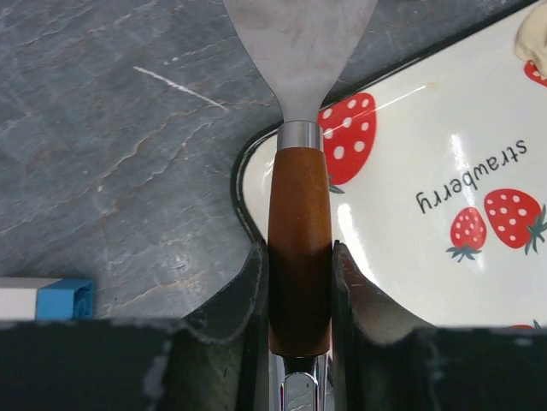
Q: Camera-to-point (307,340) range?
A: 13.4 centimetres.
Q: Tell me the distance from the viewpoint to point (390,241).
A: 27.5 centimetres.
Q: Which of the metal spatula @ (299,206) and the white-and-blue brick @ (22,300) is the camera farther from?
A: The white-and-blue brick.
Q: From the camera, how far is point (100,163)?
A: 26.3 centimetres.
Q: Which one is more distant from the lens: point (325,265) or point (69,116)?
A: Point (69,116).
Q: How far does the camera sit from point (166,80)?
A: 26.7 centimetres.
Q: Has point (45,243) got more than 60 centimetres of space between it and the camera?
A: No.
Q: So how far is the white-and-blue brick @ (22,300) from the metal spatula @ (299,206)?
A: 19.0 centimetres.
